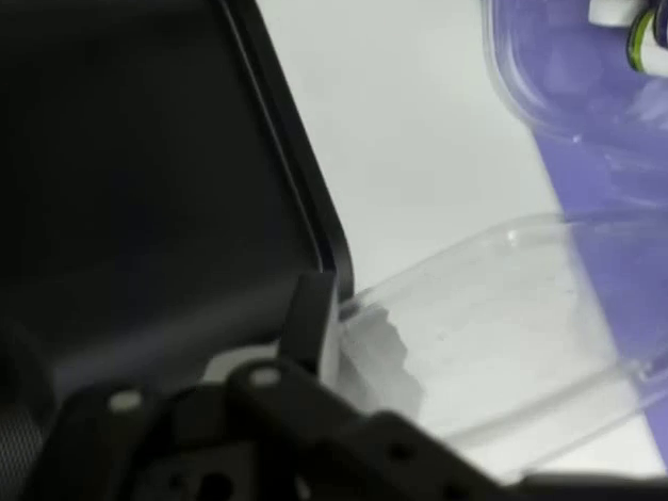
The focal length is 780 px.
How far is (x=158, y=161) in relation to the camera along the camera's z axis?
1.506 feet

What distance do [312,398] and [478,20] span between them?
11.27 inches

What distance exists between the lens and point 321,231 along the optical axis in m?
0.489

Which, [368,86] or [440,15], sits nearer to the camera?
[440,15]

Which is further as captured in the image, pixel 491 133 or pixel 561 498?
pixel 491 133

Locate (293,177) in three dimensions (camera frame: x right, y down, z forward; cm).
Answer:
(-2.5, -4.6, 49.2)

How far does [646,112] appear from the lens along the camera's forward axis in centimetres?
30.3

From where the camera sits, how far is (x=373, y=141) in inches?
17.34

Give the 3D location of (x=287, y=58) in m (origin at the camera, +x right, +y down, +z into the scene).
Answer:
(-0.029, -0.119, 0.484)

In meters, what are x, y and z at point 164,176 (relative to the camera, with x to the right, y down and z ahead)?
(-0.097, -0.043, 0.459)

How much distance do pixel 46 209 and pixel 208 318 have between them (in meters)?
0.106

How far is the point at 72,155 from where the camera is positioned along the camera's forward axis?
1.430 ft

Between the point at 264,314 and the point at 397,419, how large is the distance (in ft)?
1.272

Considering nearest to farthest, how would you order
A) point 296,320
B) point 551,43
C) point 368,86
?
point 296,320 < point 551,43 < point 368,86

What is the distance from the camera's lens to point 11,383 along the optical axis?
40.1 centimetres

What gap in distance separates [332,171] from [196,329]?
12.4 centimetres

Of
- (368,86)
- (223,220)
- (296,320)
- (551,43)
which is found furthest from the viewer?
(223,220)

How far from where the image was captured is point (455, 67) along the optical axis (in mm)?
377

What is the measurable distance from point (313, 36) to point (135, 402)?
0.378m

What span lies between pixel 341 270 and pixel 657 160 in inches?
8.99

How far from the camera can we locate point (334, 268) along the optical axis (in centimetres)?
48.8

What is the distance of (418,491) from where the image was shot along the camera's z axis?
3.37 inches

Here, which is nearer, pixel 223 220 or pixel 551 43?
pixel 551 43
